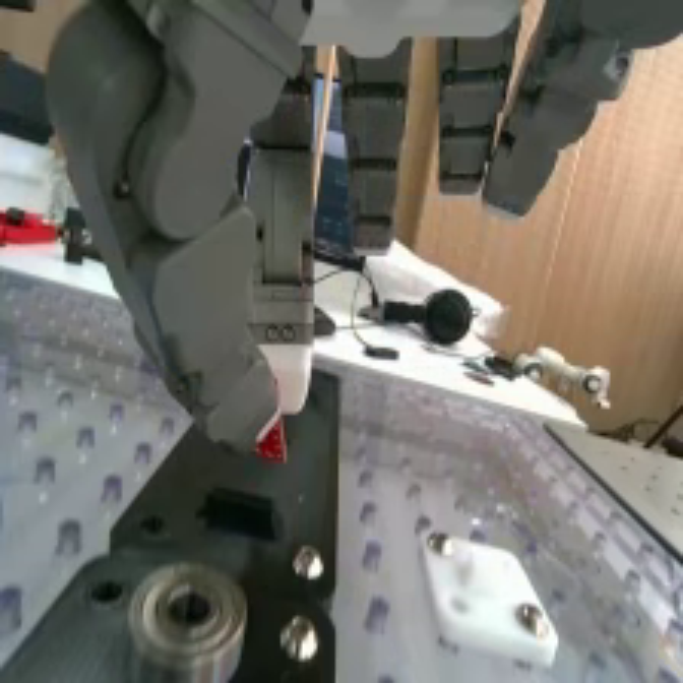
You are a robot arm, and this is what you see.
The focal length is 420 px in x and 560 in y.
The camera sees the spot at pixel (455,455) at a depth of 0.26 metres.
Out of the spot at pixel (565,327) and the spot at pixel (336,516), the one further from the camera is the spot at pixel (565,327).
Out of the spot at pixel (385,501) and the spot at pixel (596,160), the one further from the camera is the spot at pixel (596,160).
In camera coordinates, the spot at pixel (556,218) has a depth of 2.56 metres.
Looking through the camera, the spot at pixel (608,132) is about 2.57 metres away.
